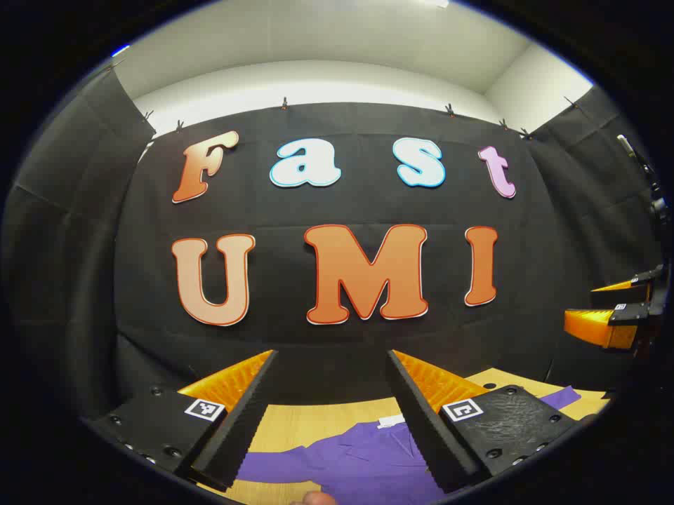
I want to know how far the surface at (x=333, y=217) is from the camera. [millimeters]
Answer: The distance between the lens and the surface at (x=333, y=217) is 657 mm.
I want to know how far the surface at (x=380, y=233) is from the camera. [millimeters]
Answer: The distance between the lens and the surface at (x=380, y=233) is 652 mm.
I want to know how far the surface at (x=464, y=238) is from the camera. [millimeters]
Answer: The distance between the lens and the surface at (x=464, y=238) is 654 mm.
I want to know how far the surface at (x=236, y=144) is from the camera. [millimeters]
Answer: The distance between the lens and the surface at (x=236, y=144) is 708 mm.
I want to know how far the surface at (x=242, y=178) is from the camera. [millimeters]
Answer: The distance between the lens and the surface at (x=242, y=178) is 683 mm.
